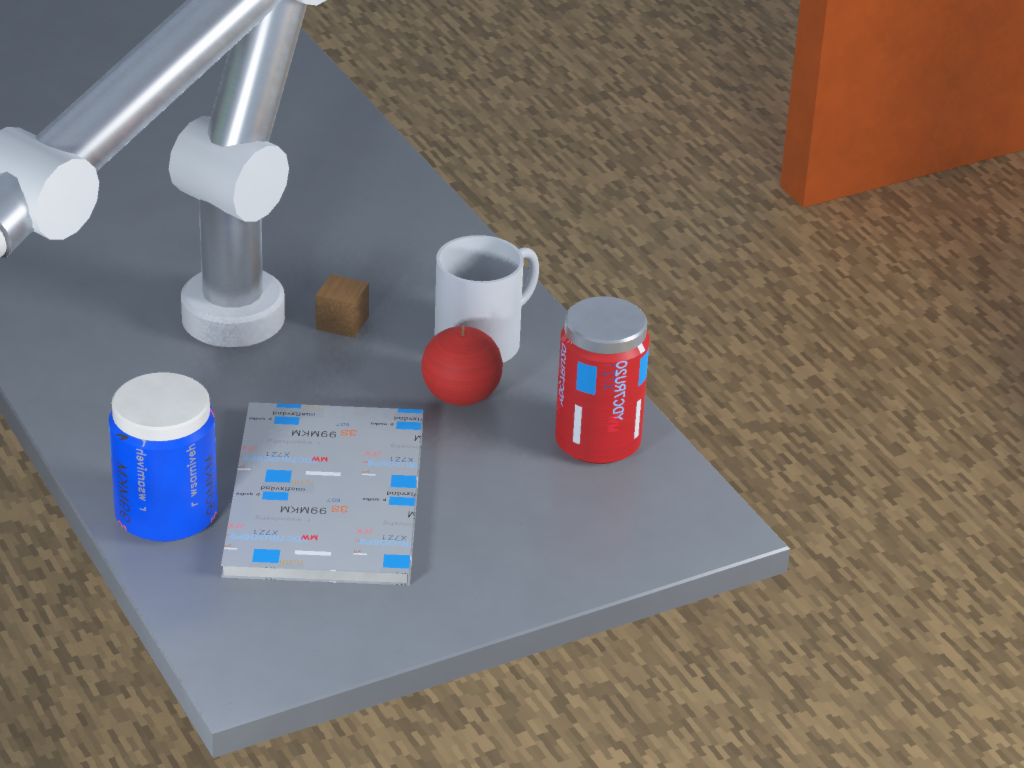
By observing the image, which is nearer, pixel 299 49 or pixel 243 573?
pixel 243 573

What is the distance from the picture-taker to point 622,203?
14.300 feet

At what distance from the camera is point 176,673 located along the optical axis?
2.185 metres

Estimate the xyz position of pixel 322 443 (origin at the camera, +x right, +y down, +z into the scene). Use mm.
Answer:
(-171, 54, 2419)

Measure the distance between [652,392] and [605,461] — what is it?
1.520 metres

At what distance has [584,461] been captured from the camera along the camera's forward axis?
243.0cm

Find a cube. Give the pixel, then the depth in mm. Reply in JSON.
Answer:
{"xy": [342, 305], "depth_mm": 2561}

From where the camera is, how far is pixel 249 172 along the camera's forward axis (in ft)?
8.049

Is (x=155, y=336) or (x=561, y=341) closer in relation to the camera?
(x=561, y=341)

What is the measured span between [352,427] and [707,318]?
172.2cm

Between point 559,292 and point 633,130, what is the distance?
0.517 m

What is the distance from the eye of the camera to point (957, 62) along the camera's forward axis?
14.272ft

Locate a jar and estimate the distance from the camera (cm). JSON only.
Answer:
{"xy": [163, 457], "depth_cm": 225.9}

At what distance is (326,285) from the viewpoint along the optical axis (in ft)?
8.463

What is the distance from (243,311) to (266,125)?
0.189 meters

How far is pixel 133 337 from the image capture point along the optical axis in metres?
2.566

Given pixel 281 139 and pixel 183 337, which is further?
pixel 281 139

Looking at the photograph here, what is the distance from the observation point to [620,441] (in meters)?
2.414

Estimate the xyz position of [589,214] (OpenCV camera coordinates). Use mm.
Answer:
(125, -273, 4328)
